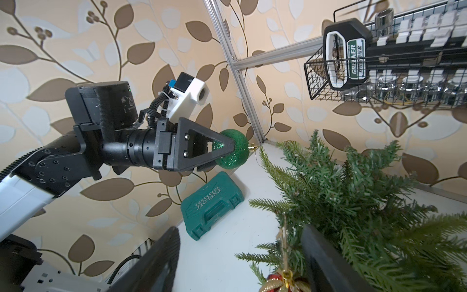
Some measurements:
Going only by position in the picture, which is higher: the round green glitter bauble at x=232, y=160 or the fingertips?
the round green glitter bauble at x=232, y=160
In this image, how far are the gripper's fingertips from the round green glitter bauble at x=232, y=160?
13.6 cm
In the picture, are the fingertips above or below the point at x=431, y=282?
above
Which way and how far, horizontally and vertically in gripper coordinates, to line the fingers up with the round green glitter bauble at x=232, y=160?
left by 0.8 cm, down by 3.4 cm
